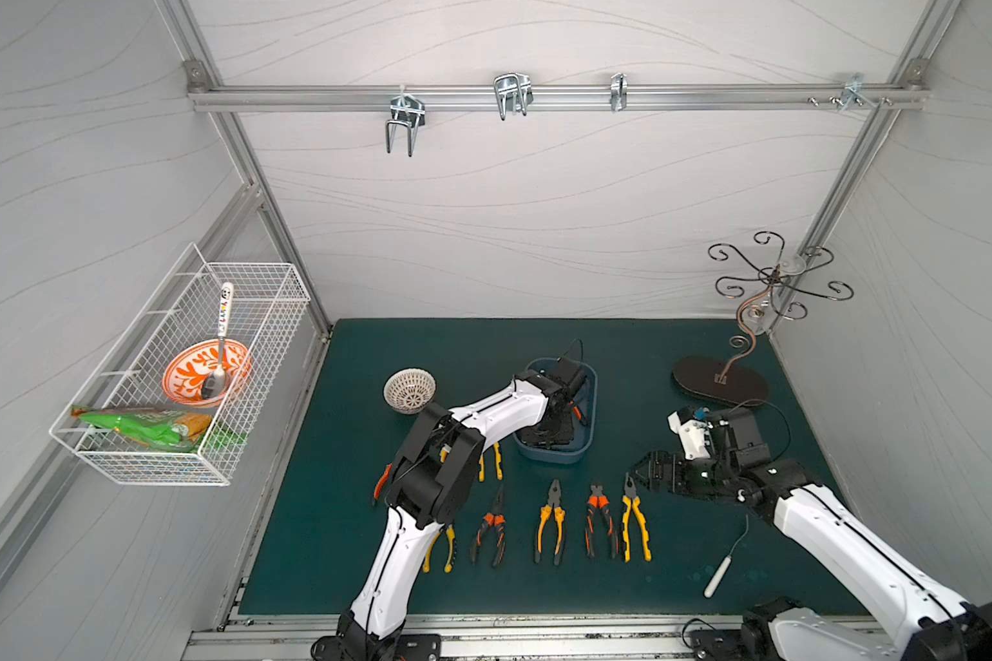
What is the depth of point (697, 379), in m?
1.110
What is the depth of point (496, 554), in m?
0.850
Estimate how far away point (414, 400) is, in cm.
107.2
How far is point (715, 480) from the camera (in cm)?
69.3
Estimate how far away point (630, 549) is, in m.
0.857
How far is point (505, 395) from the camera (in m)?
0.687
